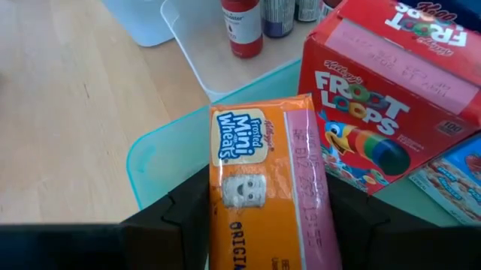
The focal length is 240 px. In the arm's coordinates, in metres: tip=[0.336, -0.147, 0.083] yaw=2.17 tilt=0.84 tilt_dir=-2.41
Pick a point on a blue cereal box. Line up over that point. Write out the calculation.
Blue cereal box: at (448, 177)
Going straight down, the gripper lands at: (262, 174)
Gap right in the image ≈ 0.114 m
Gap up in the image ≈ 0.012 m
Image right, in the arm's axes = (cos(yaw), sin(yaw)) = (cos(2.17), sin(2.17)) = (-0.564, 0.826)
Image up, in the arm's axes = (-sin(yaw), cos(yaw)) = (-0.826, -0.564)
Move = gap right × image right + gap up × image up = 0.114 × (-0.564, 0.826) + 0.012 × (-0.826, -0.564) = (-0.074, 0.087) m
Goal = tip + move = (0.336, -0.147) + (-0.074, 0.087) = (0.262, -0.060) m
Length of the move = √((-0.074)² + 0.087²) = 0.114 m
Lined up before the move (within 0.02 m)? 0.114 ≥ 0.02, so no
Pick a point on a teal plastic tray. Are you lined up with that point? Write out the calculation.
Teal plastic tray: at (167, 156)
Going straight down, the gripper lands at: (262, 174)
Gap right in the image ≈ -0.067 m
Gap up in the image ≈ 0.028 m
Image right, in the arm's axes = (cos(yaw), sin(yaw)) = (cos(2.17), sin(2.17)) = (-0.564, 0.826)
Image up, in the arm's axes = (-sin(yaw), cos(yaw)) = (-0.826, -0.564)
Move = gap right × image right + gap up × image up = -0.067 × (-0.564, 0.826) + 0.028 × (-0.826, -0.564) = (0.015, -0.071) m
Goal = tip + move = (0.336, -0.147) + (0.015, -0.071) = (0.351, -0.218) m
Length of the move = √(0.015² + (-0.071)²) = 0.073 m
Lined up (within 0.02 m)? 0.073 ≥ 0.02, so no
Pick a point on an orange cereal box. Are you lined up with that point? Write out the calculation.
Orange cereal box: at (273, 233)
Going straight down, the gripper lands at: (262, 174)
Gap right in the image ≈ 0.004 m
Gap up in the image ≈ -0.026 m
Image right, in the arm's axes = (cos(yaw), sin(yaw)) = (cos(2.17), sin(2.17)) = (-0.564, 0.826)
Image up, in the arm's axes = (-sin(yaw), cos(yaw)) = (-0.826, -0.564)
Move = gap right × image right + gap up × image up = 0.004 × (-0.564, 0.826) + (-0.026) × (-0.826, -0.564) = (0.019, 0.018) m
Goal = tip + move = (0.336, -0.147) + (0.019, 0.018) = (0.355, -0.129) m
Length of the move = √(0.019² + 0.018²) = 0.026 m
Lined up (within 0.02 m)? 0.026 ≥ 0.02, so no
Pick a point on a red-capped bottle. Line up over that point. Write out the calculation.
Red-capped bottle: at (251, 36)
Going straight down, the gripper lands at: (262, 174)
Gap right in the image ≈ -0.009 m
Gap up in the image ≈ 0.157 m
Image right, in the arm's axes = (cos(yaw), sin(yaw)) = (cos(2.17), sin(2.17)) = (-0.564, 0.826)
Image up, in the arm's axes = (-sin(yaw), cos(yaw)) = (-0.826, -0.564)
Move = gap right × image right + gap up × image up = -0.009 × (-0.564, 0.826) + 0.157 × (-0.826, -0.564) = (-0.125, -0.096) m
Goal = tip + move = (0.336, -0.147) + (-0.125, -0.096) = (0.211, -0.243) m
Length of the move = √((-0.125)² + (-0.096)²) = 0.158 m
Lined up before the move (within 0.02 m)? 0.158 ≥ 0.02, so no
